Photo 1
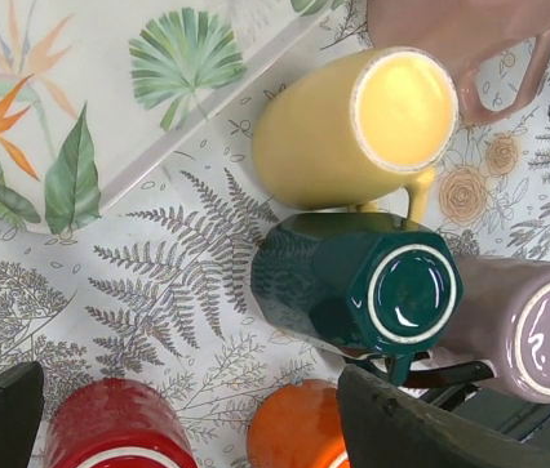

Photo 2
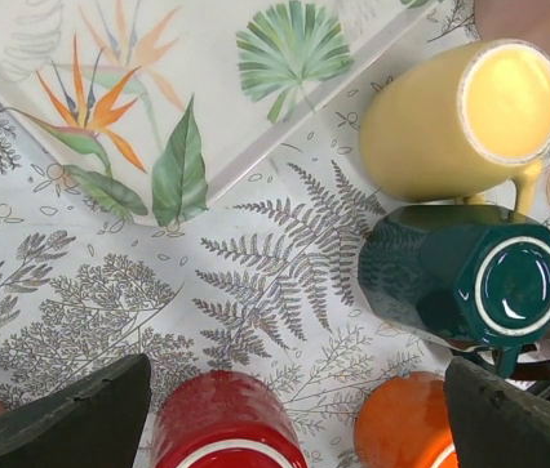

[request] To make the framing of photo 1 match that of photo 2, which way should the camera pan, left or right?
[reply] left
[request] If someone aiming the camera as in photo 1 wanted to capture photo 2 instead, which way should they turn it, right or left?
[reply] left
